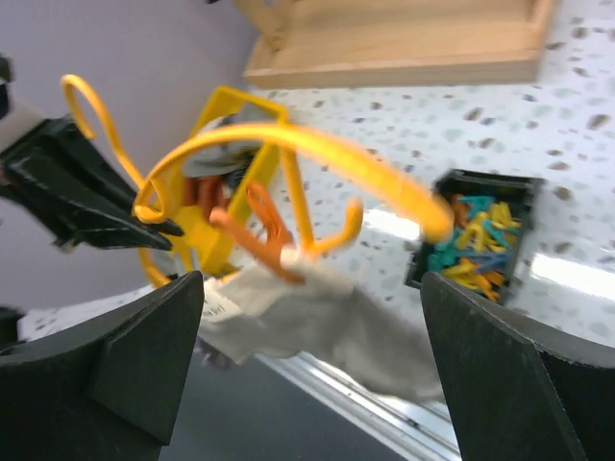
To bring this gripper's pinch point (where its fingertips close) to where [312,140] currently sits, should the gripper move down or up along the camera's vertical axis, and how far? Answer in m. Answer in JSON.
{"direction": "up", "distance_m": 0.052}

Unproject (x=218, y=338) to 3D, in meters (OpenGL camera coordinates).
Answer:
(-0.079, -0.084, -0.311)

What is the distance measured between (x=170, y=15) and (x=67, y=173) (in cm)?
65.8

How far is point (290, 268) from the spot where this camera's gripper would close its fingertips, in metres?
0.043

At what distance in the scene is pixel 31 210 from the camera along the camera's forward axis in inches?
11.70

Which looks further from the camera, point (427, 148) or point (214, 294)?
point (427, 148)

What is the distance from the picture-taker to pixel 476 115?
0.567 metres

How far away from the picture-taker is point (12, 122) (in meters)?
0.272

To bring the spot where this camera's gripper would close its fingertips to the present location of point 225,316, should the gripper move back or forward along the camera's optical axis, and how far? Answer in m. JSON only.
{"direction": "forward", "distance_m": 0.130}

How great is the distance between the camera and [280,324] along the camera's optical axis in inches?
10.08

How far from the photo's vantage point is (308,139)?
5.39 inches

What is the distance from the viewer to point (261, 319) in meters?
0.251

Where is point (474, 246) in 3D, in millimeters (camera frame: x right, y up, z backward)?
(210, -13, -498)

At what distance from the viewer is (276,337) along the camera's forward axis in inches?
10.87

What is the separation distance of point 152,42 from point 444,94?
59.5cm

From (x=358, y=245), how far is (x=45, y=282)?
0.622 metres

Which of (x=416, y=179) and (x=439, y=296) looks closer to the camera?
(x=439, y=296)

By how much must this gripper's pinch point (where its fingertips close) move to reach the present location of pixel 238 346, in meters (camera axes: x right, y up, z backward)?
(-0.062, -0.073, -0.163)

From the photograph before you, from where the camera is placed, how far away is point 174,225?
12.55 inches

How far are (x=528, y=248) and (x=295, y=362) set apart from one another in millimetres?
391

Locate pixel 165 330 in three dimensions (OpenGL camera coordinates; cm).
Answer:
(-4.4, -2.8, -11.2)

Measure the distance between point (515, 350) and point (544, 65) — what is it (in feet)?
1.951

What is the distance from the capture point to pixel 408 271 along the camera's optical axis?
0.483m

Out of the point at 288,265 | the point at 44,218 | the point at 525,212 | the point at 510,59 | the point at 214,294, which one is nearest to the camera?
the point at 288,265

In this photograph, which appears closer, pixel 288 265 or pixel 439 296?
pixel 439 296

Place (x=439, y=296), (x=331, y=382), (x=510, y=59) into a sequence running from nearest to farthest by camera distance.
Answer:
(x=439, y=296) → (x=510, y=59) → (x=331, y=382)

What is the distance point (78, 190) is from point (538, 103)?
0.568 m
